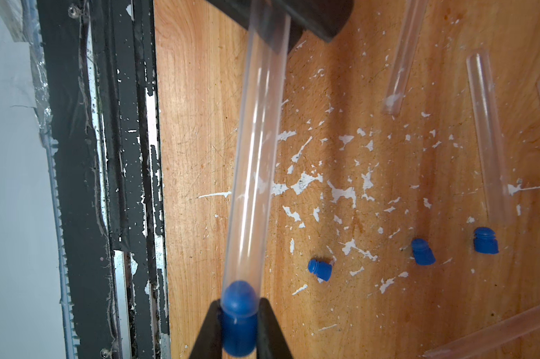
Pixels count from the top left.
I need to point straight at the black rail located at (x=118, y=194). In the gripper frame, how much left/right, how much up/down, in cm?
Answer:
13.6cm to the left, 3.8cm down
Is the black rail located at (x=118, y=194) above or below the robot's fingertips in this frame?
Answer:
above
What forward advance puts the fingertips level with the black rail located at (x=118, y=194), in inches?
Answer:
6.2in
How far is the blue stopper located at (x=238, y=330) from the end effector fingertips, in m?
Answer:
0.019m
